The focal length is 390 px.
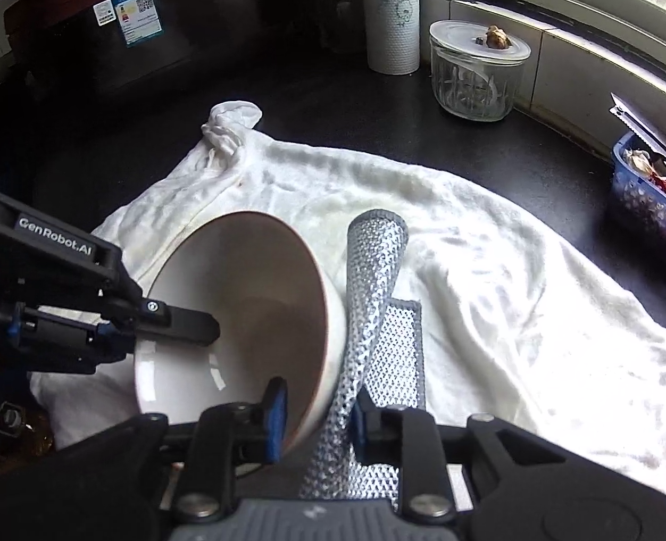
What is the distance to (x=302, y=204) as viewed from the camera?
303 millimetres

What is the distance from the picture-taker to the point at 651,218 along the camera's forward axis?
0.236 m

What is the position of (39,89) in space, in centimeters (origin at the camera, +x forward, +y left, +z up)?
(35.6, 36.1, 23.6)

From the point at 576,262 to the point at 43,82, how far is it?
1.889 feet

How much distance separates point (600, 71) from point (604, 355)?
0.922 feet

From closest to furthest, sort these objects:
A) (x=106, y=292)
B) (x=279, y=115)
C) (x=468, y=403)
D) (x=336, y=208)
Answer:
1. (x=106, y=292)
2. (x=468, y=403)
3. (x=336, y=208)
4. (x=279, y=115)

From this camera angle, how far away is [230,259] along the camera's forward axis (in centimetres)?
18.1

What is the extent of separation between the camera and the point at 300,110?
1.352ft

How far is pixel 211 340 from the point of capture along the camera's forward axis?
17.9 centimetres

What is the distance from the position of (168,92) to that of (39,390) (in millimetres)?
393

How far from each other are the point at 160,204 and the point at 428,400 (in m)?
0.257

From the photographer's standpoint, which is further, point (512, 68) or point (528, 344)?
point (512, 68)

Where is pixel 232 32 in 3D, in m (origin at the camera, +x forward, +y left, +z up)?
(0.439, 0.126, 0.314)

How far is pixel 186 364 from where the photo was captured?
0.178m

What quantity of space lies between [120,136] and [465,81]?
0.404 meters

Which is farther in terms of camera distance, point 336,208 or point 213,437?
point 336,208

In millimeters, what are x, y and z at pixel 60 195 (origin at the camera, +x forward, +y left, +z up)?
(366, 304, 90)

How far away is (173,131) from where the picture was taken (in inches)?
16.22

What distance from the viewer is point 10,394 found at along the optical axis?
2.347ft

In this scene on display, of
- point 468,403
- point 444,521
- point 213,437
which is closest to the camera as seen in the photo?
point 444,521

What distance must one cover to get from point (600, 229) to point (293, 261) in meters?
0.261

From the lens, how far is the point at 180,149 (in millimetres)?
382

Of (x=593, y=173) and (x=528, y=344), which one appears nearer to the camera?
(x=528, y=344)
